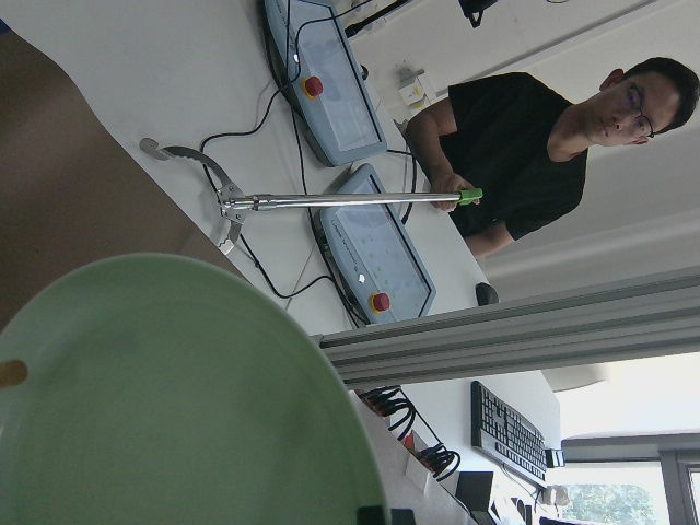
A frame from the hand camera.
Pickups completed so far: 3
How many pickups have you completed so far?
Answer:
3 pickups.
Straight-line distance, pixel (32, 404) to the plate @ (164, 404) in inches? Format: JSON
Answer:
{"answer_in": 2.1}
Which has the lower depth value, pixel (498, 30) or pixel (475, 130)? Format: JSON
Answer:
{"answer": "pixel (475, 130)"}
How far into the scene is pixel (511, 510), counting from the camera in inches? Format: JSON
Answer:
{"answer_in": 38.5}
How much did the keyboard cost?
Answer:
Can't tell from the photo.
please estimate depth for the plate @ (164, 404)
Report lengths in inches. Format: JSON
Answer:
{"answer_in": 8.7}
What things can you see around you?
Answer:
A green plate, a man, a grabber tool, two control pendants, cables, a keyboard and a window.
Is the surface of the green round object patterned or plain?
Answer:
Plain.
